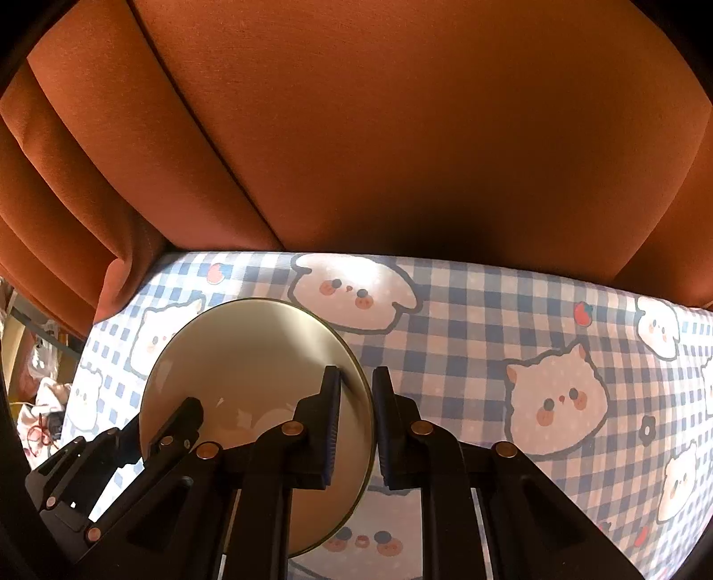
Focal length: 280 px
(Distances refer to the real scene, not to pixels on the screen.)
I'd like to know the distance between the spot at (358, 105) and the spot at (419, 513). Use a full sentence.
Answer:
The estimated distance from the spot at (419, 513) to the spot at (358, 105) is 9.2 inches.
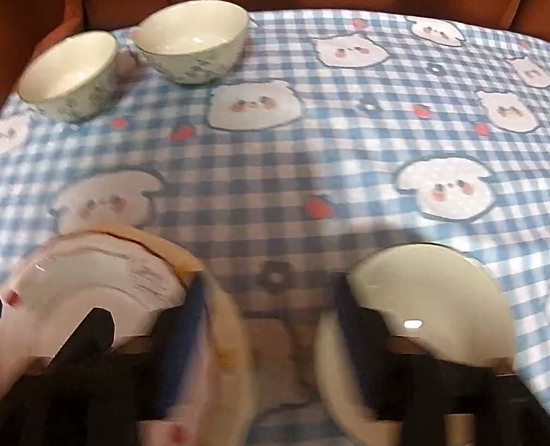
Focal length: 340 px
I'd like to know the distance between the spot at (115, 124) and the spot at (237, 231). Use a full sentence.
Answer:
The estimated distance from the spot at (237, 231) to the spot at (115, 124) is 7.5 inches.
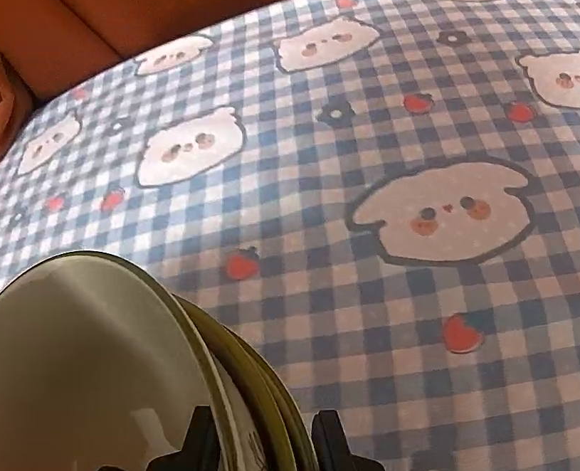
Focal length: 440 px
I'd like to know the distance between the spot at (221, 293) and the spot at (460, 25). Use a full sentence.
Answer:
The estimated distance from the spot at (460, 25) to the spot at (221, 293) is 12.9 inches.
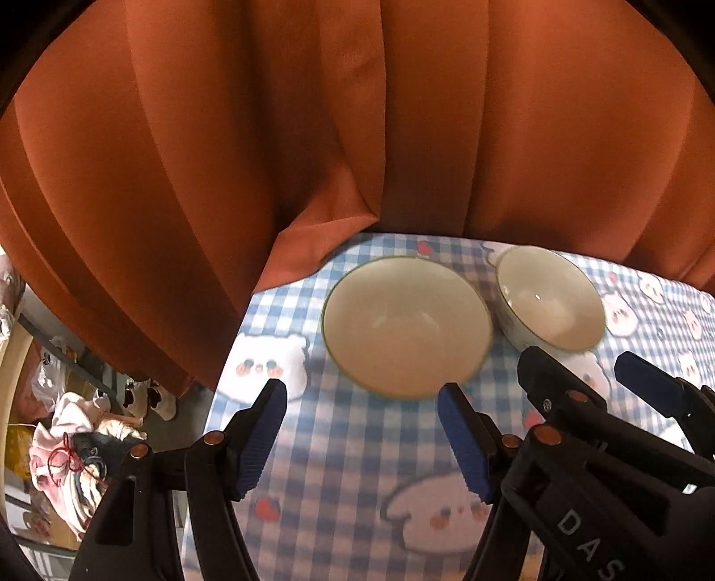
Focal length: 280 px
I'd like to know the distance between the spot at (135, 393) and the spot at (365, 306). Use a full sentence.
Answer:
The estimated distance from the spot at (365, 306) to the spot at (135, 393) is 48.2 inches.
